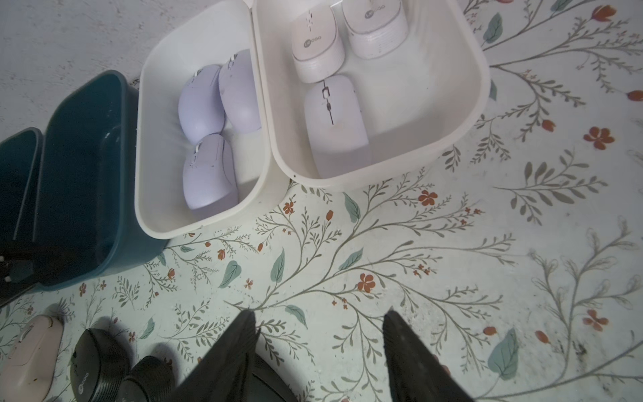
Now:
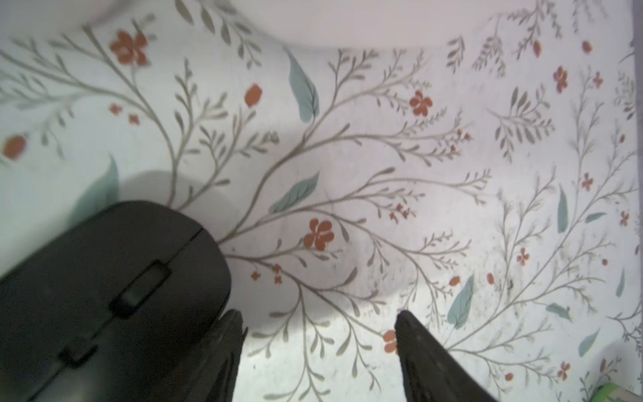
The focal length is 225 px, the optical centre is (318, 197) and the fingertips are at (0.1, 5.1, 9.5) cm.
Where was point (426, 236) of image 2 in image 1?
[449, 289]
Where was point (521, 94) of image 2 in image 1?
[538, 166]
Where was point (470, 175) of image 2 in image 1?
[488, 240]
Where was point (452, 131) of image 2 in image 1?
[460, 210]
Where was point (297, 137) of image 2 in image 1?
[350, 230]
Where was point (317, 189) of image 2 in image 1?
[362, 256]
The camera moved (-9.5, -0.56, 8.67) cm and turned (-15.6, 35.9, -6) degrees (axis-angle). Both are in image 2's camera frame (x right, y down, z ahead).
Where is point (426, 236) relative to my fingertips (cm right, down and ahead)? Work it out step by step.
Same point in image 1: (449, 289)
Lens distortion: small
Corrected for the turn = (449, 289) rotated by (15.6, -35.9, 6) degrees = (287, 219)
Disparity in x = 287 - 426 = -139 px
Pixels from centre = 287 - 318 = -31 px
Depth = (focal length * move right - pixels from centre * move ahead) / disparity = (225 * (-9.5) - (-31) * 8.67) / (-139) = (-2137.5 - (-268.77)) / (-139) = -1868.73 / (-139) = 13.4 cm
Right of the camera = (x - centre x) * depth / focal length = (426 - 318) * 13.4 / 225 = 6.4 cm
Down from the camera = (y - centre y) * depth / focal length = (236 - 197) * 13.4 / 225 = 2.3 cm
Offset = (right, down, depth) - fingertips = (6.4, 2.3, 13.4) - (0.1, 5.1, 9.5) = (6.3, -2.8, 3.9) cm
Would closing now pinch that exact spot? no
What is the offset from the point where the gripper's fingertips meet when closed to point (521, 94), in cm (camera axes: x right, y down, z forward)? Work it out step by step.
Same point in image 1: (538, 166)
Lens distortion: small
Corrected for the turn = (538, 166) rotated by (15.6, -35.9, 6) degrees = (360, 129)
Disparity in x = 360 - 521 = -161 px
Pixels from centre = 360 - 318 = 42 px
Depth = (focal length * move right - pixels from centre * move ahead) / disparity = (225 * (-9.5) - 42 * 8.67) / (-161) = (-2137.5 - 364.14) / (-161) = -2501.64 / (-161) = 15.5 cm
Right of the camera ~ 14.0 cm
Down from the camera ~ -6.6 cm
Offset = (right, down, depth) - fingertips = (14.0, -6.6, 15.5) - (0.1, 5.1, 9.5) = (13.9, -11.7, 6.0) cm
Would closing now pinch that exact spot? no
